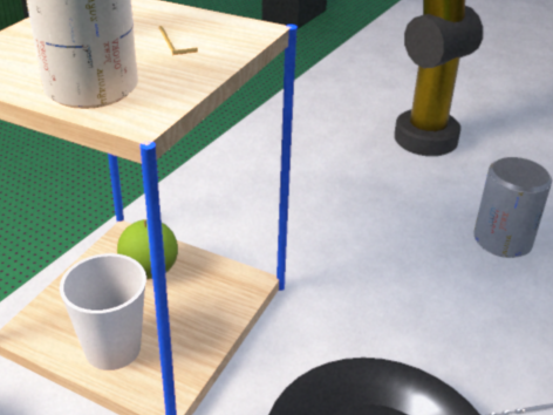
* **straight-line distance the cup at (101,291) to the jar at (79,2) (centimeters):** 36
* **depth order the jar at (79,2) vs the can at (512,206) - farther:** can
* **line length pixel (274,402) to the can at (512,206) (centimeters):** 38
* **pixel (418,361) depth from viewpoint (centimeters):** 77
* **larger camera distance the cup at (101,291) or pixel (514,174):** pixel (514,174)
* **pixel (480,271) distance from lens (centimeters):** 89
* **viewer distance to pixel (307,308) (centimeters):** 82
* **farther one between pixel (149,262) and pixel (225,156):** pixel (225,156)
